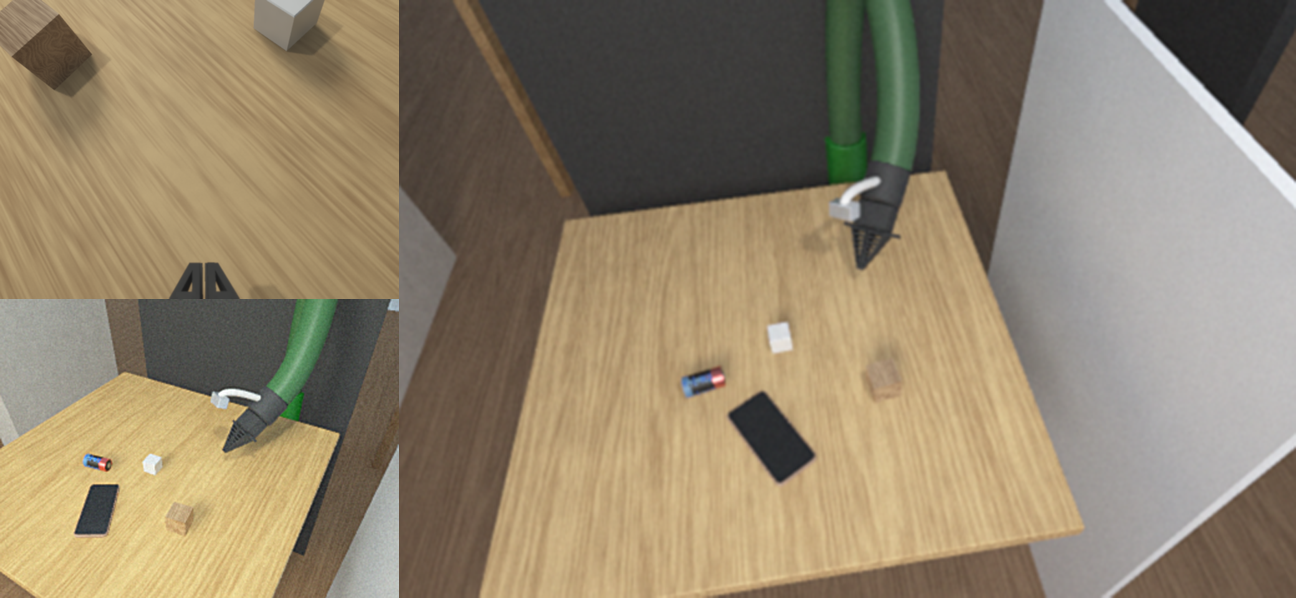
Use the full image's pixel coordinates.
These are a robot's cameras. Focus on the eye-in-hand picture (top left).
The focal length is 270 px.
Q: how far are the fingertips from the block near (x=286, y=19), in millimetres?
Roughly 154 mm.
